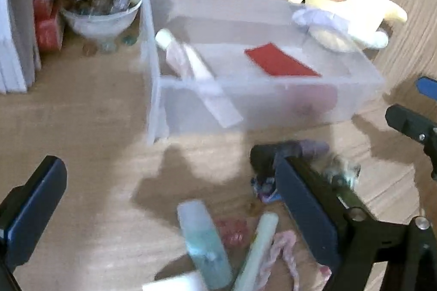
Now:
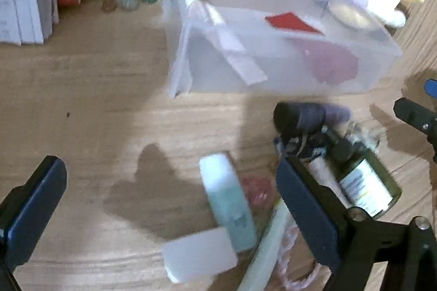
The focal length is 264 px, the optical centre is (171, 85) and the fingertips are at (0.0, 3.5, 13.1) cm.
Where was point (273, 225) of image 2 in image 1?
[248, 262]
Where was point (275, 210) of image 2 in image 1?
[250, 249]
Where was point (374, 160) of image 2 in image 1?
[351, 194]
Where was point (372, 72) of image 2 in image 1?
[353, 99]
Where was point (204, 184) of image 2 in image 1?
[182, 228]
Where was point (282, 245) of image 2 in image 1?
[256, 282]
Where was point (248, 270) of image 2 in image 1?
out of view
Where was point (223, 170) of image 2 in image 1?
[200, 214]
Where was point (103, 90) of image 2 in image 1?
[85, 138]
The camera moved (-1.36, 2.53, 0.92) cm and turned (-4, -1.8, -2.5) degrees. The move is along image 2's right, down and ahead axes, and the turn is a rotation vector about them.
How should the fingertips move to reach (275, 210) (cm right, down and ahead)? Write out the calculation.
Same point in image 1: (250, 249)
Lens distortion: large, but it has little effect on this depth
Corrected for the turn = (250, 249) rotated by (4, 1.8, 2.5) degrees = (249, 229)
Shift in x = 249 − 275 = -26 px
Pixels from centre = 249 − 171 = 78 px
Depth = (focal length × move right − pixels from centre × move ahead) ÷ shift = (264 × (-1.36) − 78 × 0.92) ÷ (-26) = (-359.04 − 71.76) ÷ (-26) = -430.8 ÷ (-26) = 16.6 cm
Right of the camera ≈ 7.6 cm
Down from the camera ≈ 9.1 cm
Offset = (right, down, depth) − fingertips = (7.6, 9.1, 16.6) − (0.0, 3.5, 13.1) = (7.6, 5.6, 3.5) cm
Between the fingers? no
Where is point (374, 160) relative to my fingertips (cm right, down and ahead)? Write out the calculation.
Same point in image 1: (351, 194)
Lens distortion: too large to triangulate
Depth by eye ≈ 15.5 cm
Right of the camera ≈ 15.9 cm
Down from the camera ≈ 5.9 cm
Offset = (right, down, depth) − fingertips = (15.9, 5.9, 15.5) − (0.0, 3.5, 13.1) = (15.9, 2.4, 2.4) cm
Between the fingers? no
